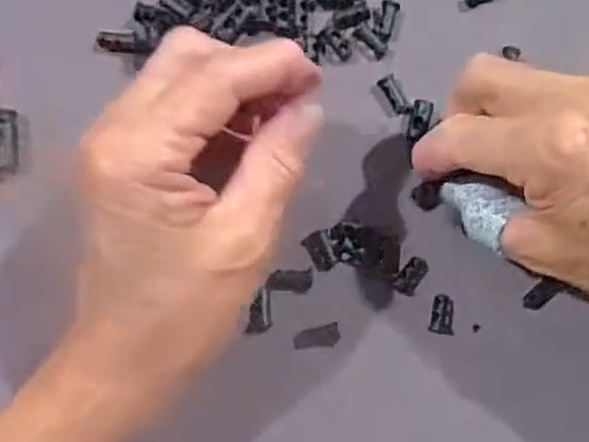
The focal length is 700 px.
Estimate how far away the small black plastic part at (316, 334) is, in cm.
29.8
